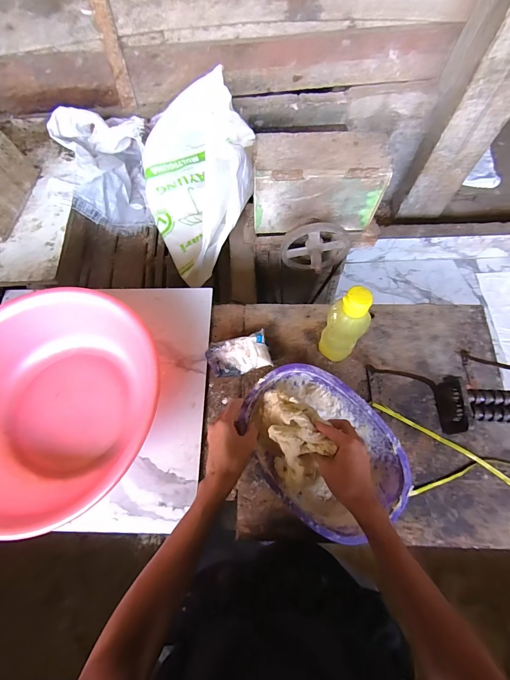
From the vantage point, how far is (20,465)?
2.068ft

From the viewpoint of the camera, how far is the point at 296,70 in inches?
53.53

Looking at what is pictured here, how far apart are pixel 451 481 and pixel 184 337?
592mm

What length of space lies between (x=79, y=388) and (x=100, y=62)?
4.260 ft

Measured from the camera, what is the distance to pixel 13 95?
1.345m

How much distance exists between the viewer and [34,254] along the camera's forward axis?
1060 millimetres

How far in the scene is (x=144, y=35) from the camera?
47.52 inches

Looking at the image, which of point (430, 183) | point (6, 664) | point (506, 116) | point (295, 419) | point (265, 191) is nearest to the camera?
point (295, 419)

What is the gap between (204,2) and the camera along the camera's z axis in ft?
3.748

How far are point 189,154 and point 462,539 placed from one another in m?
1.335

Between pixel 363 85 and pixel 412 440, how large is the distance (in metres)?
1.504

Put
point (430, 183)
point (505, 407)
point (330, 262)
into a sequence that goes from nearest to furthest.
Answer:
point (505, 407) < point (330, 262) < point (430, 183)

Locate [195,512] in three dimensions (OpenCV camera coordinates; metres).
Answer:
(-0.081, 0.237, 0.457)

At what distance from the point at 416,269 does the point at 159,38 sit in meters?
1.500

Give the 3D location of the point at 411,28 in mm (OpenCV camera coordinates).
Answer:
(597, -1185, 1270)

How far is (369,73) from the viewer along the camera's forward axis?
4.551 ft

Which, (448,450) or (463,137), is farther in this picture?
(463,137)

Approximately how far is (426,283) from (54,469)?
68.77 inches

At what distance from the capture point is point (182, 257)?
1.121 meters

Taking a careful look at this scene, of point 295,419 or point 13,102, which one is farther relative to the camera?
point 13,102

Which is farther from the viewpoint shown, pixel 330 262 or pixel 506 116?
pixel 506 116

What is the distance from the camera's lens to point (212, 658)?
31.3 centimetres

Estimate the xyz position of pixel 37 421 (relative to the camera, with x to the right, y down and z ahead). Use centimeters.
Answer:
(-43.2, 16.2, 66.2)
